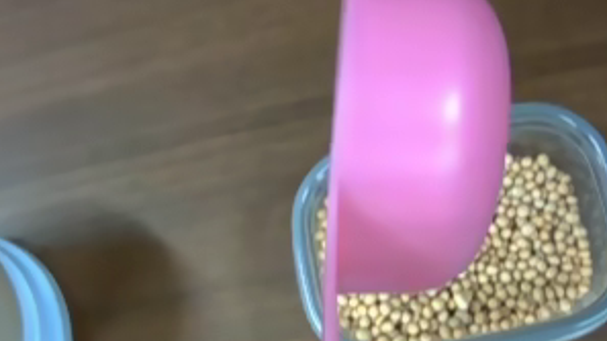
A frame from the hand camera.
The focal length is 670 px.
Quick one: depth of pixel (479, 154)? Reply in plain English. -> Depth: 4.2 in.
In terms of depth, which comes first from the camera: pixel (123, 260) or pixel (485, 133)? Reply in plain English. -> Pixel (485, 133) is closer to the camera.
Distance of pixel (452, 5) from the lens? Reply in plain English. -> Close to 4.3 in.
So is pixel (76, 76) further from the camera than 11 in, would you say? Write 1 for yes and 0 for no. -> 1
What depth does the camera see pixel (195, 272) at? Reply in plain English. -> Looks like 16.3 in.
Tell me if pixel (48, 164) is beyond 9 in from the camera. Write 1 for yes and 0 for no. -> 1
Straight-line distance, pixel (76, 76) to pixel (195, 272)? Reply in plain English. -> My estimate is 6.7 in.
